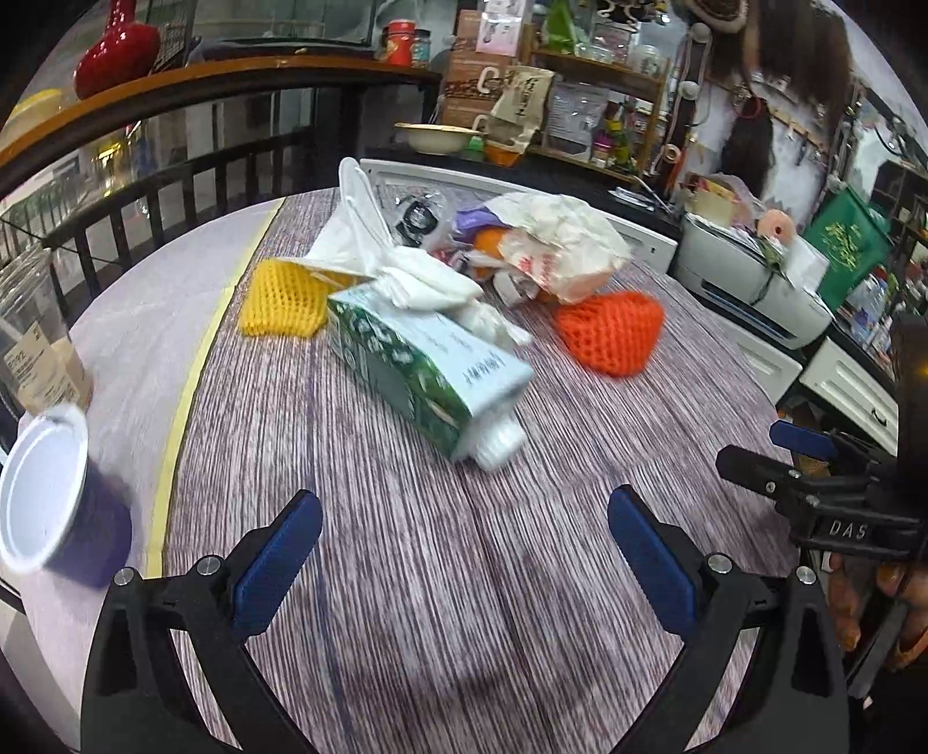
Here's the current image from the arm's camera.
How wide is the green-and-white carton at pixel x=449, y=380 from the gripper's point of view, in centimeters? 5.3 cm or so.
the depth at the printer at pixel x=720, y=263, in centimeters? That's 54.1 cm.
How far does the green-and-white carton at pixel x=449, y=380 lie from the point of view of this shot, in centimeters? 15.1 cm from the camera.
